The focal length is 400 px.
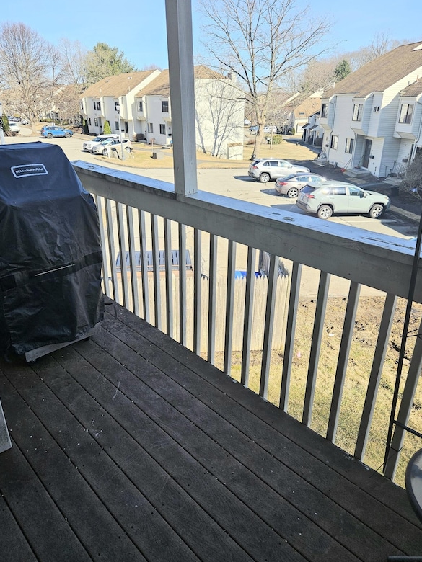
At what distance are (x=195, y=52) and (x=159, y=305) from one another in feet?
4.83

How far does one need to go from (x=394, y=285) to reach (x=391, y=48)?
2.32 ft

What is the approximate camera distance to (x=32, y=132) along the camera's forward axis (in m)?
2.45

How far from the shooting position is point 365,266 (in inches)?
55.1

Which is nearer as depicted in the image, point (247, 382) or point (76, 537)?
point (76, 537)

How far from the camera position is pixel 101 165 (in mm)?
2627

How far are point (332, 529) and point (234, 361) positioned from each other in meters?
4.03

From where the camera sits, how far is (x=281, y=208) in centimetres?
157

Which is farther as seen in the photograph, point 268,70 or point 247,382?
point 247,382

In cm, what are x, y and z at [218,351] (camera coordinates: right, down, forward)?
(10, 96, 549)

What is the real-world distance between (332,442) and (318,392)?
287cm

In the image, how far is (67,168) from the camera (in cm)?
214

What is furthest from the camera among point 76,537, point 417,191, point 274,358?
point 274,358

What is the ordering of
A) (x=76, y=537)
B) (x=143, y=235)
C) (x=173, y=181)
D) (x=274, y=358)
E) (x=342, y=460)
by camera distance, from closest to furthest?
1. (x=76, y=537)
2. (x=342, y=460)
3. (x=173, y=181)
4. (x=143, y=235)
5. (x=274, y=358)

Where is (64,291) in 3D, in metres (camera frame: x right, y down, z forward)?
(-0.76, 0.05, 2.09)

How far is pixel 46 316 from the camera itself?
6.87ft

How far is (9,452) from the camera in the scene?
1.70 meters

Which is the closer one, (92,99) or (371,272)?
(371,272)

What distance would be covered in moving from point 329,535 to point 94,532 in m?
0.80

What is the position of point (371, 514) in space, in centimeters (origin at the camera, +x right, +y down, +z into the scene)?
(57, 84, 145)

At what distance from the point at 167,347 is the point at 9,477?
1.05 m

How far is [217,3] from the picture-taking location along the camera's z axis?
4.85 ft

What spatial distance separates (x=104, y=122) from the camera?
2.04m
